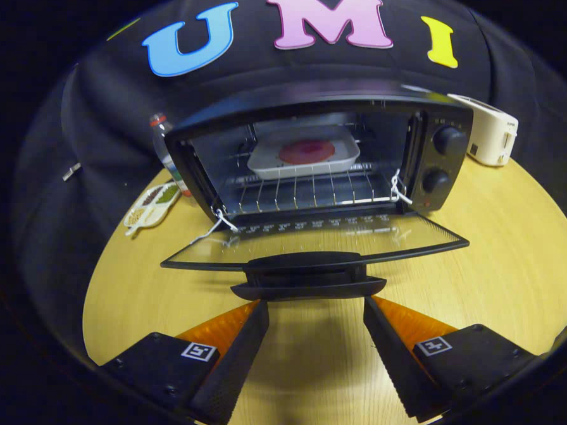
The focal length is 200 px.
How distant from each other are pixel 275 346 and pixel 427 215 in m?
0.299

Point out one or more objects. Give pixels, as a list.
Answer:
- door handle (308, 277)

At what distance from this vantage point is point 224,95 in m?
0.515

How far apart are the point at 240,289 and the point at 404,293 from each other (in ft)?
0.589

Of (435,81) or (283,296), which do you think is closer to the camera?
(283,296)

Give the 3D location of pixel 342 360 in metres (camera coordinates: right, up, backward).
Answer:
(0.051, -0.177, -0.148)

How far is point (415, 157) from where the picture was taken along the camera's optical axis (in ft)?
0.599

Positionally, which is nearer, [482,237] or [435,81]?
[482,237]

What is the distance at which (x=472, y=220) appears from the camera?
0.219 m

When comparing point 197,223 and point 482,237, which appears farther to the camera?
point 197,223

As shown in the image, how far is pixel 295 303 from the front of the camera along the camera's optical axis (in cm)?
21.9

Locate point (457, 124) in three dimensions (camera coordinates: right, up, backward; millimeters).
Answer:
(175, 107, -132)

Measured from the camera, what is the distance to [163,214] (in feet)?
1.397

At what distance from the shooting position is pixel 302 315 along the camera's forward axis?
0.204 m

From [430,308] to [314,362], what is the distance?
0.145 m

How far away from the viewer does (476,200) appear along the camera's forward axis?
245mm

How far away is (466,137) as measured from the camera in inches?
5.32

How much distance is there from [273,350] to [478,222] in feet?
1.188
